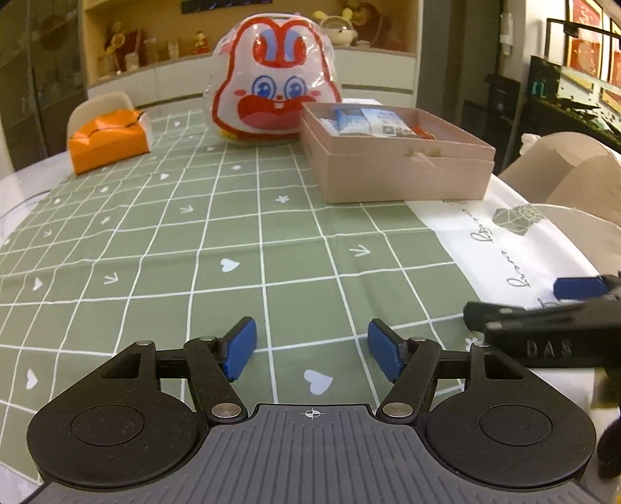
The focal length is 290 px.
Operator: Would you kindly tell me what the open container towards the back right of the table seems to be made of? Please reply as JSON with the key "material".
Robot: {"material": "cardboard"}
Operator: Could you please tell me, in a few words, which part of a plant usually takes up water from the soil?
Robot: The roots
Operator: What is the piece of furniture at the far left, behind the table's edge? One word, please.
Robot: Chair
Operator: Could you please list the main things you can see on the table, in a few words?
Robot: Orange packet, rabbit-faced bag, open pink box
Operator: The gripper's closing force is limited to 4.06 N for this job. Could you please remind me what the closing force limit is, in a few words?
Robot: 4.06 N
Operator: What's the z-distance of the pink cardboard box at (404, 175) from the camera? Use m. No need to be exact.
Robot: 0.27 metres
